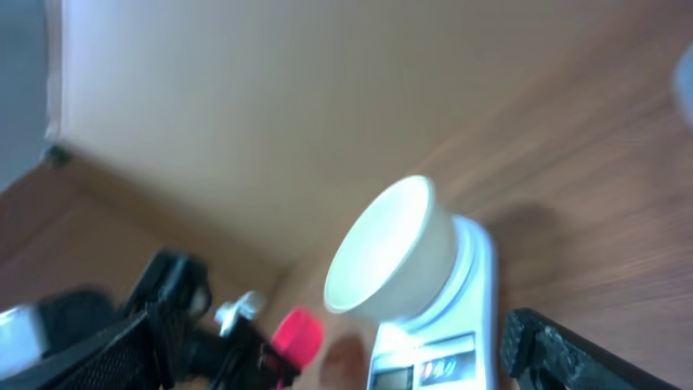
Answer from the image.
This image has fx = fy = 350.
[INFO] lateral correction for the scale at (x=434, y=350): right
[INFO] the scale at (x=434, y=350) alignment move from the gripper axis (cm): right: 8.3, then down: 19.1
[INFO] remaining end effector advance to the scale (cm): 16.0
